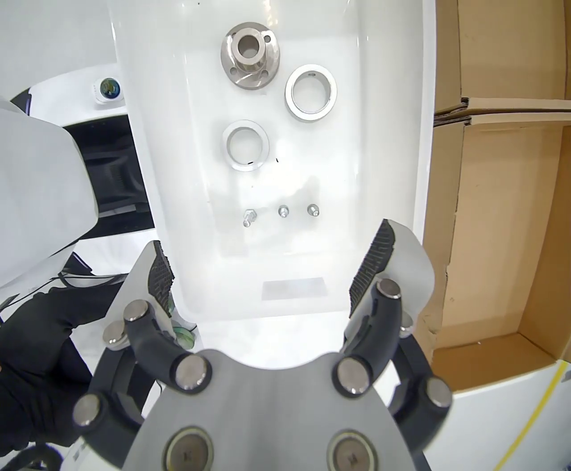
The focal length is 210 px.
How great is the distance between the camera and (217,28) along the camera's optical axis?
0.19 meters

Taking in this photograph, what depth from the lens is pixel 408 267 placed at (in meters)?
0.09

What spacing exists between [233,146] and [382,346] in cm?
21.7

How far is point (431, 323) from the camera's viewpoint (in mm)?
228

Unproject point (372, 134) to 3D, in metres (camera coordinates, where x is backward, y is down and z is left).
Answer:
(-0.221, -0.097, -0.102)

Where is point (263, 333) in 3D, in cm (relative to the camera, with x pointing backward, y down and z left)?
(-30.0, 15.0, 1.8)

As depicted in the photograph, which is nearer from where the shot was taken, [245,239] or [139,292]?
[139,292]

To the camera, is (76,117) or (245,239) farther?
(76,117)

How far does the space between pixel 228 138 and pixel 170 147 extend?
60mm

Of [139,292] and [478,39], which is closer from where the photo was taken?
[139,292]

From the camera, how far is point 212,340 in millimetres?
302

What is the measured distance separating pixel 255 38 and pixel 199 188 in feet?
0.50

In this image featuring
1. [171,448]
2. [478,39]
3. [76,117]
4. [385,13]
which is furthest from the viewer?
[76,117]

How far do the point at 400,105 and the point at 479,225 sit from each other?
178mm

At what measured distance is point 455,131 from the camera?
0.17 m

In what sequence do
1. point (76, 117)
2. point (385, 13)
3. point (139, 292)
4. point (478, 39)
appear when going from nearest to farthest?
point (139, 292)
point (478, 39)
point (385, 13)
point (76, 117)

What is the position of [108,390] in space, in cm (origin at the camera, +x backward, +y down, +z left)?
(-6.4, 5.2, 5.3)

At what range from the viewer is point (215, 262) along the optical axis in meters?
0.27

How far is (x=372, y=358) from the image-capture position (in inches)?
2.48

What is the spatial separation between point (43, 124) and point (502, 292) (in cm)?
63.0

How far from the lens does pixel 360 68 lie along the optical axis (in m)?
0.20

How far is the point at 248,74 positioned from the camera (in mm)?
194
